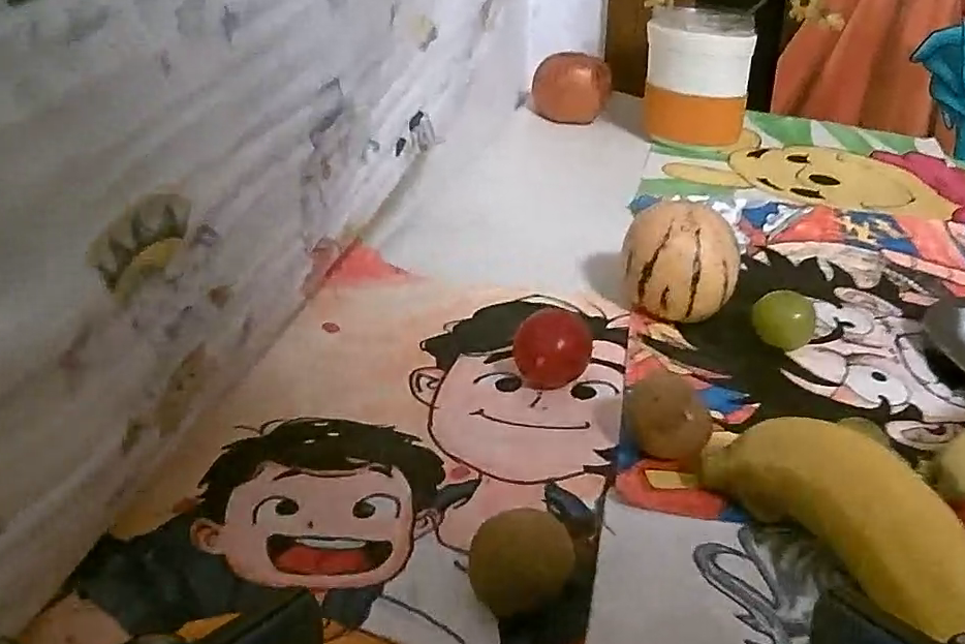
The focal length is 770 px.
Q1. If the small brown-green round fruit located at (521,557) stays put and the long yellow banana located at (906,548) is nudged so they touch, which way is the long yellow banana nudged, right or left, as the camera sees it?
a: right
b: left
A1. b: left

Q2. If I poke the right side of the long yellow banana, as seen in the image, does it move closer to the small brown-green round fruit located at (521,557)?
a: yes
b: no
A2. a: yes

